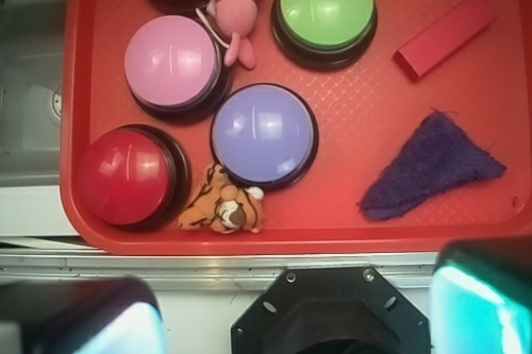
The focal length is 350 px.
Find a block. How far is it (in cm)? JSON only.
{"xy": [443, 37], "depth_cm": 28.2}
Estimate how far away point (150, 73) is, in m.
0.272
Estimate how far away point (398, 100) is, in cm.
29.4
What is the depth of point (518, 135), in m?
0.294
